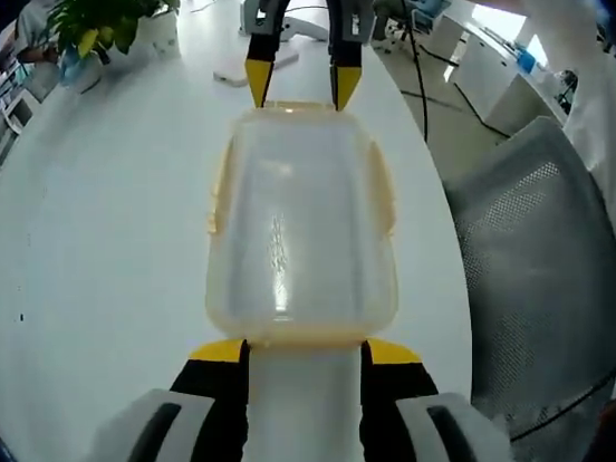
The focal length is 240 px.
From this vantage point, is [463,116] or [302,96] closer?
[302,96]

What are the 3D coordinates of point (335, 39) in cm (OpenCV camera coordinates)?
(2.1, -14.5, 13.4)

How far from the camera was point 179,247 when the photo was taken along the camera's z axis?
0.636ft

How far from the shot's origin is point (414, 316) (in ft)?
0.62

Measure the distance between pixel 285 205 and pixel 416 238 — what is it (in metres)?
0.14

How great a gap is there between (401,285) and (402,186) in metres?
0.11

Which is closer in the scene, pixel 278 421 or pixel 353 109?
pixel 278 421

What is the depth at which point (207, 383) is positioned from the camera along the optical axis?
0.07 metres

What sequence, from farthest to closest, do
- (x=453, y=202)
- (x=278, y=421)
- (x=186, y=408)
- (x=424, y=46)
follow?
(x=424, y=46) > (x=453, y=202) > (x=278, y=421) > (x=186, y=408)

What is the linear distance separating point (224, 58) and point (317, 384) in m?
0.51

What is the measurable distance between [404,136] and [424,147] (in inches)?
1.26

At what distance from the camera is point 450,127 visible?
153.6 centimetres

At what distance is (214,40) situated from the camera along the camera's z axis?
0.38 m

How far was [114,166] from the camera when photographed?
0.22 m

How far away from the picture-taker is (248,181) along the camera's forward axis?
200 mm

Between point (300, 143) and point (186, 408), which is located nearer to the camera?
point (186, 408)

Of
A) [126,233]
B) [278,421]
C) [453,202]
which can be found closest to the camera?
[278,421]

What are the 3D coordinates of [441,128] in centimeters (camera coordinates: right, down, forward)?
(104.5, -80.0, 150.9)

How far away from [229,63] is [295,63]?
116mm

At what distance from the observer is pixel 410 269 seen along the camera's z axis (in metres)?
0.21

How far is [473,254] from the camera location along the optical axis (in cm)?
23.2

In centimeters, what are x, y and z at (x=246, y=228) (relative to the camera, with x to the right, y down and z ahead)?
(-5.0, -0.2, 18.6)

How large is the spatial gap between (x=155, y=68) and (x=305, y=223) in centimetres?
48.4
